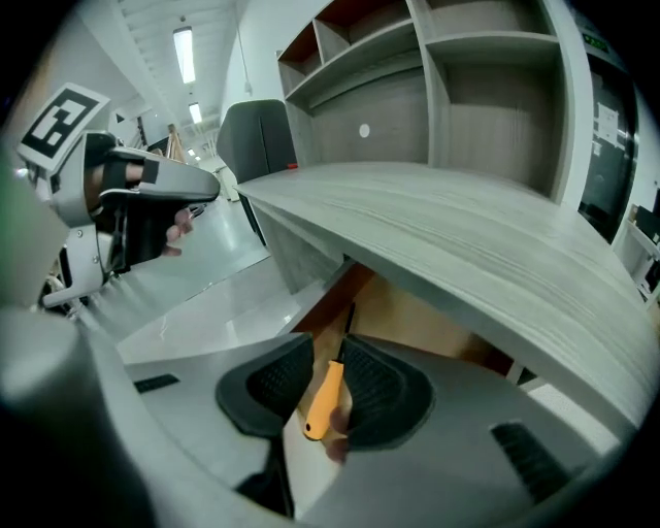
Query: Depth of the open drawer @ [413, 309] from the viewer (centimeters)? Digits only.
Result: 16.7
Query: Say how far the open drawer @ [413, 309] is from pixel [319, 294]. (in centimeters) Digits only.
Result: 11.2
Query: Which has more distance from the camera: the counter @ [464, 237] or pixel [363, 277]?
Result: pixel [363, 277]
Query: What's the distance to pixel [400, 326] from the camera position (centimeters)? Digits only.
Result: 16.4
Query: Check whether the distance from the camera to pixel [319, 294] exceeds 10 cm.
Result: yes
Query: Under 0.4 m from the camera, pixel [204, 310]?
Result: no
